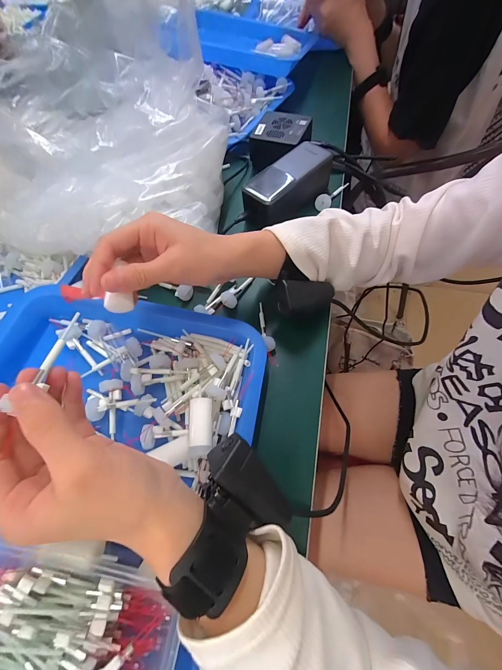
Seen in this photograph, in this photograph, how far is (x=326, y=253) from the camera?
260 mm

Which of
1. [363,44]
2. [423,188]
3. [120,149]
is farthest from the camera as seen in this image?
[423,188]

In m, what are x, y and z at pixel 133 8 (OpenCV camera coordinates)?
(-0.269, -0.745, 0.609)

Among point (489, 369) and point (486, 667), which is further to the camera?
point (486, 667)

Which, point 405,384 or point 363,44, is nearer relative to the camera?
point 405,384

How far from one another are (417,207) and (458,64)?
43.5cm

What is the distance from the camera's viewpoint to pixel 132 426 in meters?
0.250

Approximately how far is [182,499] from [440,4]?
0.734 metres

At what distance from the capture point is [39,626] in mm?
159

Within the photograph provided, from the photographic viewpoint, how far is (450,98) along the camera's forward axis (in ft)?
1.626

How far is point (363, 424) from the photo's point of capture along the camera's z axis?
42.8 centimetres

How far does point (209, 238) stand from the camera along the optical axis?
0.745 feet

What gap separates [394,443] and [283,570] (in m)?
0.338

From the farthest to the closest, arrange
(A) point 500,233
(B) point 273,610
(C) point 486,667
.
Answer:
(C) point 486,667
(A) point 500,233
(B) point 273,610

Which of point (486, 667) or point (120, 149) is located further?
point (486, 667)

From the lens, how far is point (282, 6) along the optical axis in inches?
26.20

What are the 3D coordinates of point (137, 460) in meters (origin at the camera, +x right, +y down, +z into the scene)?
(-0.068, 0.075, 0.160)

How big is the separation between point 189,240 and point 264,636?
251mm

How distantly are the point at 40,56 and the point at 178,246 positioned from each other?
1.063ft

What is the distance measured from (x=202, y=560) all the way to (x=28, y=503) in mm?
96

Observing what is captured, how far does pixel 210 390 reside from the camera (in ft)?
0.814

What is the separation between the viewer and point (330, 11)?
505mm

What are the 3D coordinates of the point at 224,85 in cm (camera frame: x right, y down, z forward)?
(-4.6, -43.4, 46.2)
